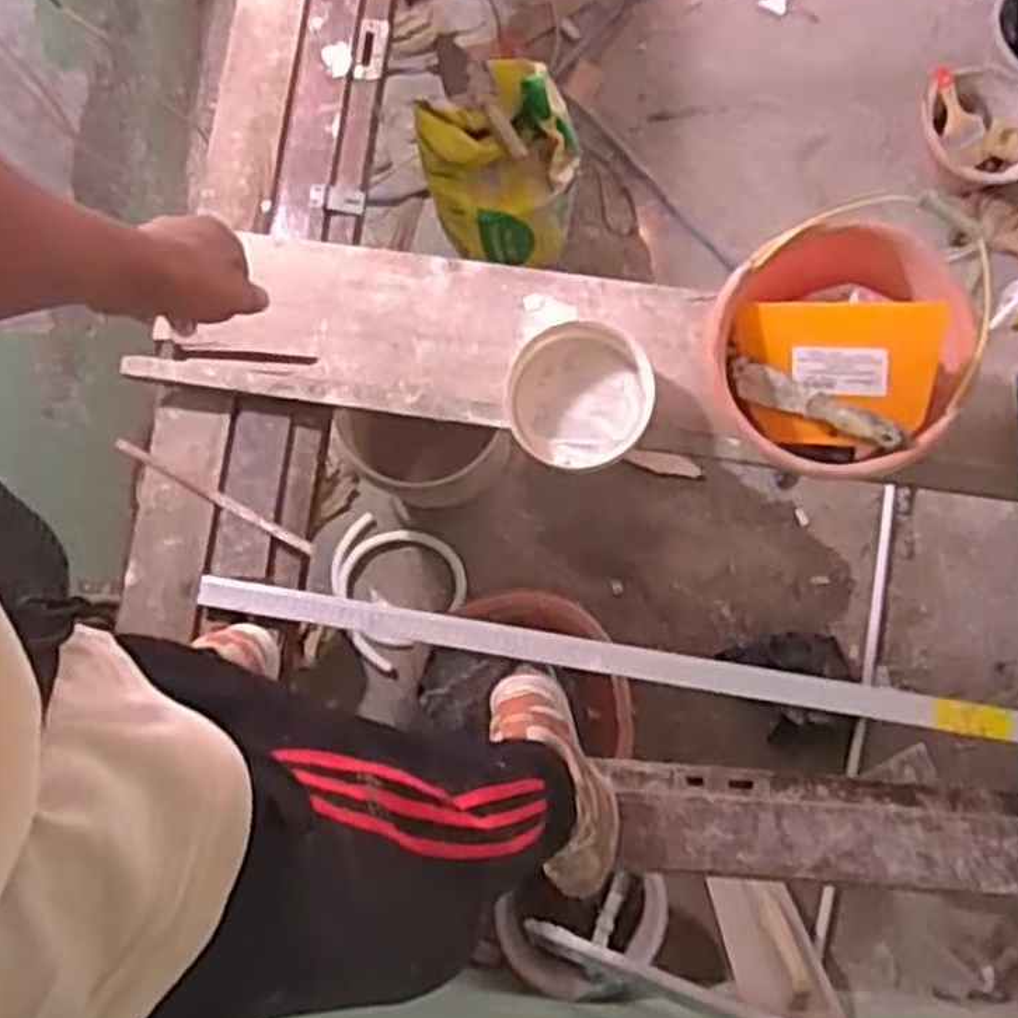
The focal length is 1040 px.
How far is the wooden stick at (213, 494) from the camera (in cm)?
130.7
